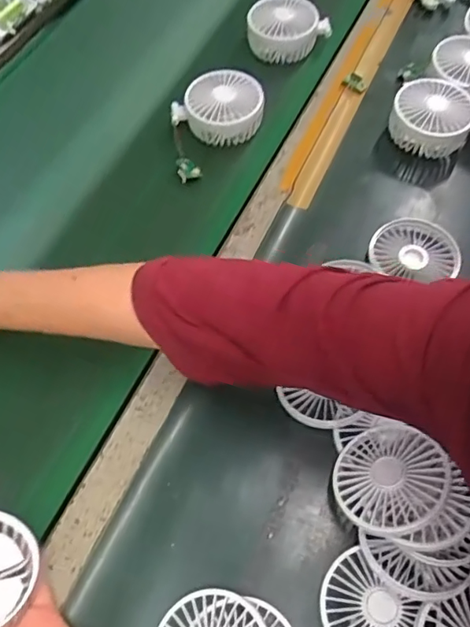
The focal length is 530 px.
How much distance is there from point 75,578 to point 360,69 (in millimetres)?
608

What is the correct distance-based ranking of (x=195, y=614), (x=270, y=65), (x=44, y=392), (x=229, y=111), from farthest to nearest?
1. (x=270, y=65)
2. (x=229, y=111)
3. (x=44, y=392)
4. (x=195, y=614)

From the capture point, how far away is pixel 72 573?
401 millimetres

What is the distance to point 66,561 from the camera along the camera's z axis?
407mm

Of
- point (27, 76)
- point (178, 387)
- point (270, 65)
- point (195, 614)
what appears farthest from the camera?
point (27, 76)

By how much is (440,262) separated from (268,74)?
0.34 meters

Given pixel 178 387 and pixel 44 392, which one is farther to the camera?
pixel 44 392

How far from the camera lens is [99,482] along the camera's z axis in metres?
0.44

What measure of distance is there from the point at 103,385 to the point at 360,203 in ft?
1.08

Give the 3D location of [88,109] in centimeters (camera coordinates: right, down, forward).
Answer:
(-25.9, -35.8, 96.8)

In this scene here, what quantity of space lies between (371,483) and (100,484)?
0.22 meters

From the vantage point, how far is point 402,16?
69.6 cm

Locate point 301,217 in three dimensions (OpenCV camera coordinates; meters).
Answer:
(0.072, -0.101, 0.571)

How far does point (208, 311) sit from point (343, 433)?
0.17m

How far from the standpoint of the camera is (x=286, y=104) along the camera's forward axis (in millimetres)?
734

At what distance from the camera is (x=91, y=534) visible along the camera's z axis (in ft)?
1.36

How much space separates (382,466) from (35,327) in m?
0.30

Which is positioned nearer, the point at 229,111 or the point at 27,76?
the point at 229,111

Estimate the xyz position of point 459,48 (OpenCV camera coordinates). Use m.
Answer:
(0.257, -0.302, 0.618)

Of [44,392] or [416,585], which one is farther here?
[44,392]

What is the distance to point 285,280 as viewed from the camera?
14.57 inches

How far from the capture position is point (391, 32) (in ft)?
2.20

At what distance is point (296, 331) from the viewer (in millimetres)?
354
